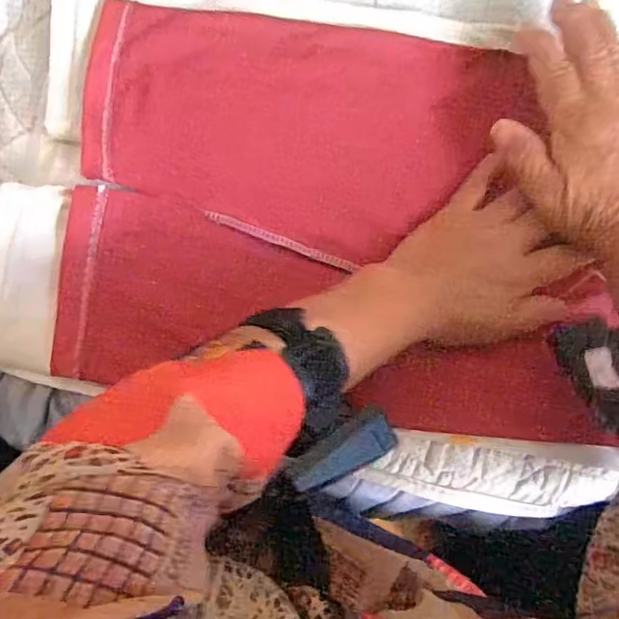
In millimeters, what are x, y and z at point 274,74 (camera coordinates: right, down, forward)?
(-23, -152, 390)

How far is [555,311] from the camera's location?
347 millimetres

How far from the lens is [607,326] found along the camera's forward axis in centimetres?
33.2

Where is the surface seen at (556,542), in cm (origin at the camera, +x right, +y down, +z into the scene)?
(18.7, 17.8, 40.2)

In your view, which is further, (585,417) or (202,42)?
(202,42)

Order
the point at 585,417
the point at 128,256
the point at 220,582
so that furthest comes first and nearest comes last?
the point at 128,256 → the point at 585,417 → the point at 220,582

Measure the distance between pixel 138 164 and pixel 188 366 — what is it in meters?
0.164

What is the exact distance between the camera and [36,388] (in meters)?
0.368

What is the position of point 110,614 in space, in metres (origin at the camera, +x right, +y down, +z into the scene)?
(-0.062, 0.096, 0.165)

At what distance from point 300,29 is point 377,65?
0.056 metres

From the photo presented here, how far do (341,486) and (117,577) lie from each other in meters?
0.243

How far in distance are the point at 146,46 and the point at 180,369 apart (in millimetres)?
232

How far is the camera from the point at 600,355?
32.9cm

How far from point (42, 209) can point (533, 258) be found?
30.9cm

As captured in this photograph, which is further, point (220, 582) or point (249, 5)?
point (249, 5)

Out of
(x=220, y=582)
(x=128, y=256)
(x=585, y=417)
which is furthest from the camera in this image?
(x=128, y=256)

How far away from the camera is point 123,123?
36.9cm

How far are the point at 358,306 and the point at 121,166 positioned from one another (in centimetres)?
17.3

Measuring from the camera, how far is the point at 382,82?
39.1cm

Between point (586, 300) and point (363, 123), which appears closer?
point (586, 300)

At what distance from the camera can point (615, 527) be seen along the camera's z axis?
0.959ft

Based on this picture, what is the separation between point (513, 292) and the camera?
1.179 feet

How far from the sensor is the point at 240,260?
1.272ft
